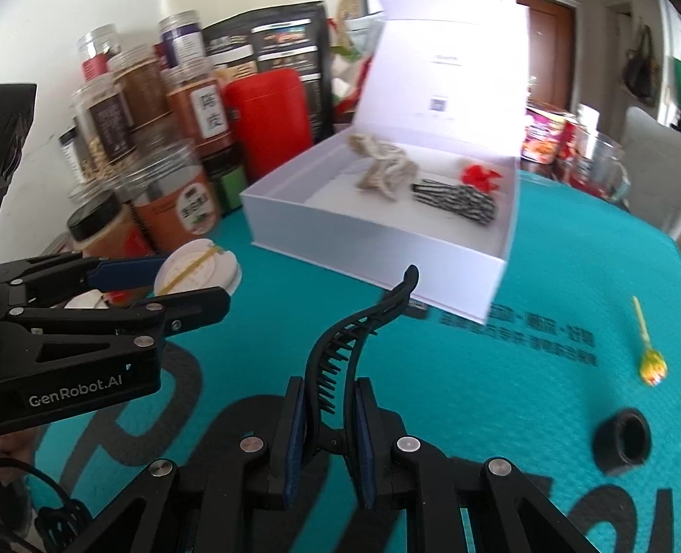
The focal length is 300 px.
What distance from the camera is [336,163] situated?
0.364 meters

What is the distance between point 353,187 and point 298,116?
0.377ft

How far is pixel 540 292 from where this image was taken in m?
0.212

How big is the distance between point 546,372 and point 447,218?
0.584 ft

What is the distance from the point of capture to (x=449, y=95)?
12.50 inches

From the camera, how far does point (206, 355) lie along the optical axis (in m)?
0.196

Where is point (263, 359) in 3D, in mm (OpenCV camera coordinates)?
(-52, 55, 191)

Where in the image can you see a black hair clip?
(351, 345)

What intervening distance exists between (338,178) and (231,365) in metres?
0.266

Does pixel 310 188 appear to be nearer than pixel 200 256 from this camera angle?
No

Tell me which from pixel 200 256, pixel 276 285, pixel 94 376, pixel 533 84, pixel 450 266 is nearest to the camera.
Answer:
pixel 94 376

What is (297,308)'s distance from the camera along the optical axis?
0.729 feet

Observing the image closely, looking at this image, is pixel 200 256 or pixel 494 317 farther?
pixel 494 317

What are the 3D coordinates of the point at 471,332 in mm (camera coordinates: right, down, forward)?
(91, 37, 193)

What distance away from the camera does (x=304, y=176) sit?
1.043 ft

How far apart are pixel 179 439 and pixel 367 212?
262 mm

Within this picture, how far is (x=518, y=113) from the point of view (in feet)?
0.921

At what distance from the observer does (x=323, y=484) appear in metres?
0.130
